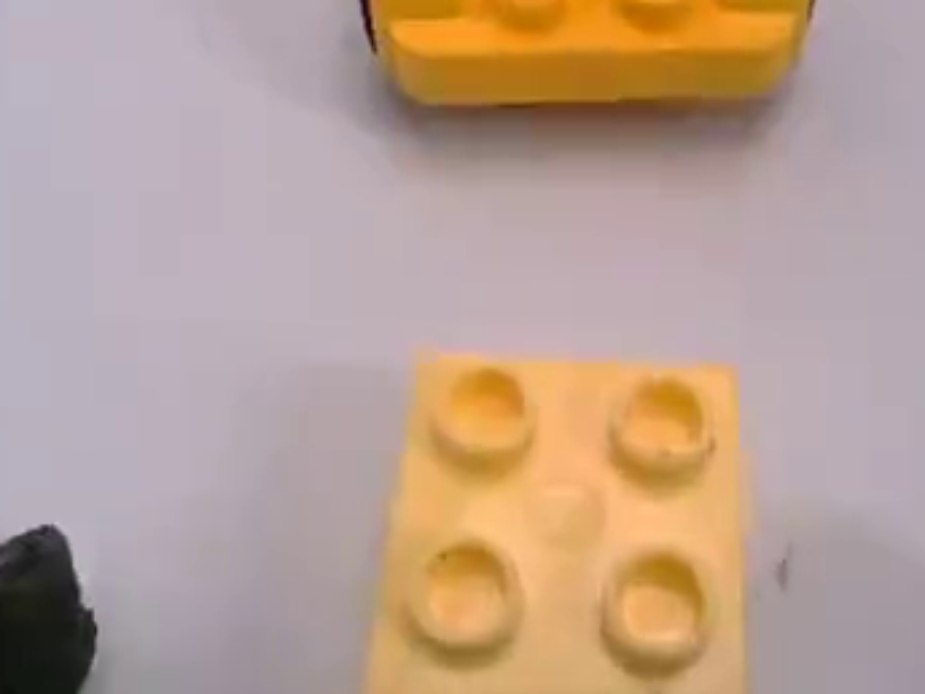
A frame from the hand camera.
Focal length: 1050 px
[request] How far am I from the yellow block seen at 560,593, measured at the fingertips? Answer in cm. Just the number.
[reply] 0.9
